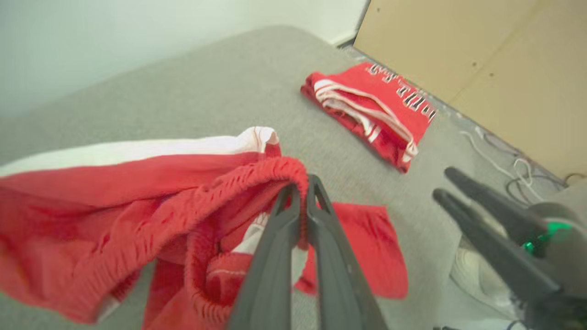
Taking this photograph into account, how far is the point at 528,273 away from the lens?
10.8 centimetres

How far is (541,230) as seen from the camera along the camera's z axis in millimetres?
139
